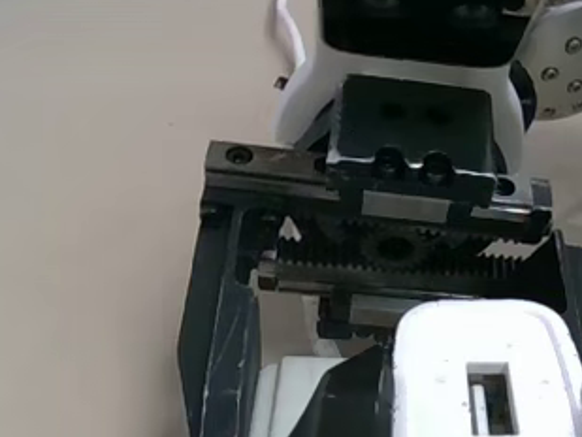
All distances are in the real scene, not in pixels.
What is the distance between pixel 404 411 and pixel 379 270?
3.77 inches

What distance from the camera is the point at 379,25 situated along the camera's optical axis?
149 millimetres

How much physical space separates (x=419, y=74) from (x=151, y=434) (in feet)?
0.383

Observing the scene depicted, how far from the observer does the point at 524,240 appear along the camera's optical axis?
0.163 metres

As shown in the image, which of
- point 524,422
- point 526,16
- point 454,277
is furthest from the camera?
point 454,277

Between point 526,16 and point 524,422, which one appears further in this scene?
point 526,16

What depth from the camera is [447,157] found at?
0.157m

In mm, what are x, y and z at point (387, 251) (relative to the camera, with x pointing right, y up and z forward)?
(23, -8, 175)

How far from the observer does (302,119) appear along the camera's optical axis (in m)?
0.192

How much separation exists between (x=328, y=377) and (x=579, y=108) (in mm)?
211

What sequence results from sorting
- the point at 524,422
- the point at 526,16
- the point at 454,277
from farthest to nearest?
the point at 454,277, the point at 526,16, the point at 524,422

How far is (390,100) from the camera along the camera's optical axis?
0.166 m

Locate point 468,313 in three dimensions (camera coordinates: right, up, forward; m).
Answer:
(0.023, -0.012, 0.095)

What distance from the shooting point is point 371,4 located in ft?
0.470

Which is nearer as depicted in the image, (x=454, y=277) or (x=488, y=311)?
(x=488, y=311)

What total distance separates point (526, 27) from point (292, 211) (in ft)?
0.203

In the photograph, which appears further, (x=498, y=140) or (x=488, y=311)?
(x=498, y=140)

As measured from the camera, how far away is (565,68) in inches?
9.82

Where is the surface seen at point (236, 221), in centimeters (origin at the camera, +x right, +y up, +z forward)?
(-1.1, -0.1, 16.5)

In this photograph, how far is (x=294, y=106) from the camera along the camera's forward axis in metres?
0.192

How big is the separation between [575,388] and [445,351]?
0.016 m

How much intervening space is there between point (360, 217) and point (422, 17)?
4.5 cm

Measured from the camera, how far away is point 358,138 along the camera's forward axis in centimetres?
15.9
